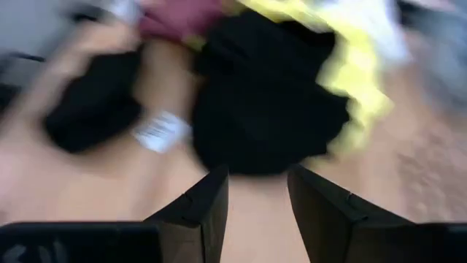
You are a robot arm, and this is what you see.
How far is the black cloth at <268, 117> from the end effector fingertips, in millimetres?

128 millimetres

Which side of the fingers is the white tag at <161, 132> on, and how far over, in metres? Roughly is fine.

left 0.10 metres

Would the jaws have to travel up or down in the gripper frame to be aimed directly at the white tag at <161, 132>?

down

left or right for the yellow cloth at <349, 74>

right

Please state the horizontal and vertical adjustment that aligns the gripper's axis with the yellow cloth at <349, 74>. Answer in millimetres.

right 128 millimetres, up 22 millimetres

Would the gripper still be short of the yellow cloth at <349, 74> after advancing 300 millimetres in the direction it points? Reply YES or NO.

NO

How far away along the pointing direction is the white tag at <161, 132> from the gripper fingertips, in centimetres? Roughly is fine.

17 centimetres

